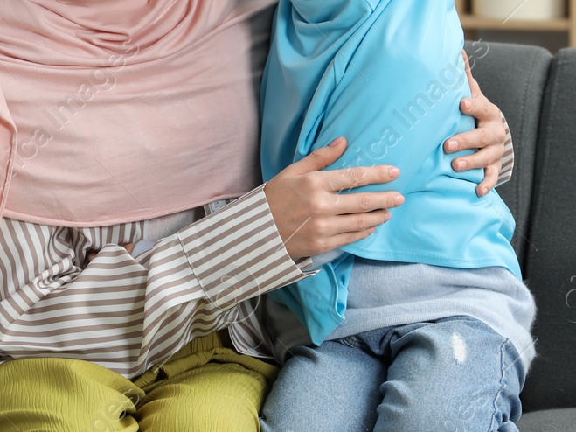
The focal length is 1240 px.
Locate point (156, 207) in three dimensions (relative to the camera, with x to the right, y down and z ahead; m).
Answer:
(-0.16, -0.01, 1.49)

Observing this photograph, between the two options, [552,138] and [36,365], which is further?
[552,138]

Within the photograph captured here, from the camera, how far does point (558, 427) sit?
1.55 meters

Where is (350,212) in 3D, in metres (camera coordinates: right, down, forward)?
(0.07, 0.00, 1.38)

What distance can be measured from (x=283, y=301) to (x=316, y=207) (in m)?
0.20

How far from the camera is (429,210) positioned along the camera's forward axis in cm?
146

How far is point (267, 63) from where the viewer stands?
5.12 feet

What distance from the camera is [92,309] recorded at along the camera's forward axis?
1420mm

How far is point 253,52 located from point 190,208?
0.22 metres

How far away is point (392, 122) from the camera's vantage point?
1.42 m

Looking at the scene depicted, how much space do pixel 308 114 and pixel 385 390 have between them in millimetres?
327

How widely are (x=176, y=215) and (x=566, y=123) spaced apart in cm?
57

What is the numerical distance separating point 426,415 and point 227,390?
23 cm

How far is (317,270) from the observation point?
1426 mm

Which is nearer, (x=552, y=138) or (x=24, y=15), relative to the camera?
(x=24, y=15)

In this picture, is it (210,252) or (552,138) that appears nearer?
(210,252)

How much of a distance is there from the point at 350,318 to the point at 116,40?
43cm

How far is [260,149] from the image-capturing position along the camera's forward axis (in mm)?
1555

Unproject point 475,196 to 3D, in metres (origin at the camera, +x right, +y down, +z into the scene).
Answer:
(0.23, -0.02, 1.51)

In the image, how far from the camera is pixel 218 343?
1533 mm

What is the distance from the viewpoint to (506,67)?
5.80 ft
